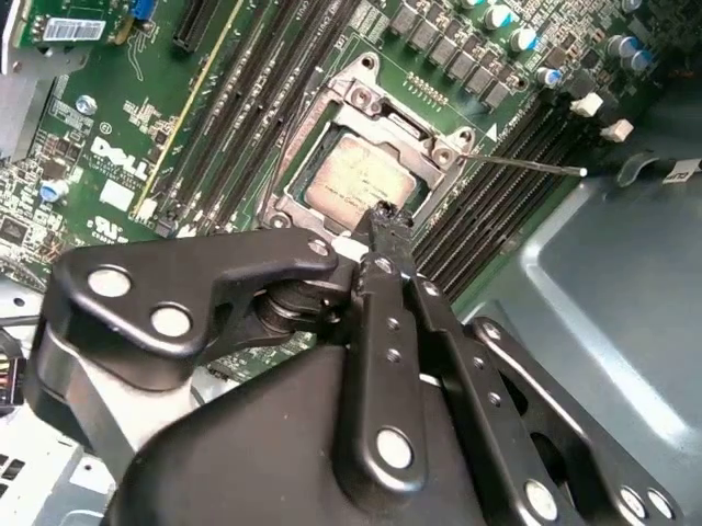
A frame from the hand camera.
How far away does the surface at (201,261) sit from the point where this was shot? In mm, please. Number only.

86

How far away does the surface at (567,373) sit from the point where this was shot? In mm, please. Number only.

169

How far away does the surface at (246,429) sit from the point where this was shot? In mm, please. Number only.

62

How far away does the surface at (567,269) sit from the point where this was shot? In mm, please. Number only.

202

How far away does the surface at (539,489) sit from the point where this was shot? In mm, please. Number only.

67

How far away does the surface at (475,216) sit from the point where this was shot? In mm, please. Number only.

218

